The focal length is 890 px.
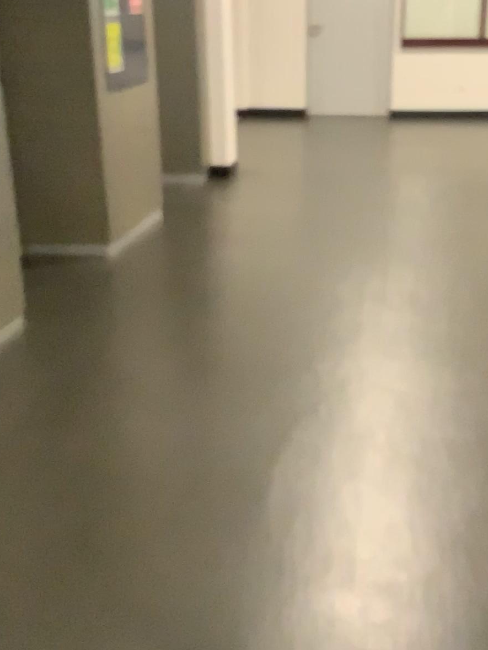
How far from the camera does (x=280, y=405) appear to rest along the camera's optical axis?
3203mm

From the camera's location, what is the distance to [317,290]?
440 cm

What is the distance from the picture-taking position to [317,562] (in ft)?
7.59

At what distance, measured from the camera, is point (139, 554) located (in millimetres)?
2363

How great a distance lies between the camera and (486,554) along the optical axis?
2316mm

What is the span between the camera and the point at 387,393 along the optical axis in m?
3.27

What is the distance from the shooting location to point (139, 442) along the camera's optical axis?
9.73ft

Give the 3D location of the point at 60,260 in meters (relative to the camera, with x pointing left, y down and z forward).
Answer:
(1.00, -0.35, 4.92)

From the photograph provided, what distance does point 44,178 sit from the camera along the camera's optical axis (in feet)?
16.1

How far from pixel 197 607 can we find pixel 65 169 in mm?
3224

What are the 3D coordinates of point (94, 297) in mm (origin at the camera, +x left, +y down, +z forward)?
(728, -131, 4368)

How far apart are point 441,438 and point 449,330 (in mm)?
993

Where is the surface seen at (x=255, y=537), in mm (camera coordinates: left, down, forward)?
(-31, 580, 2427)

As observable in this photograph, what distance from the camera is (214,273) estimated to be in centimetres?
470

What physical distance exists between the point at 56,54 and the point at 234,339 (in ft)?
6.53
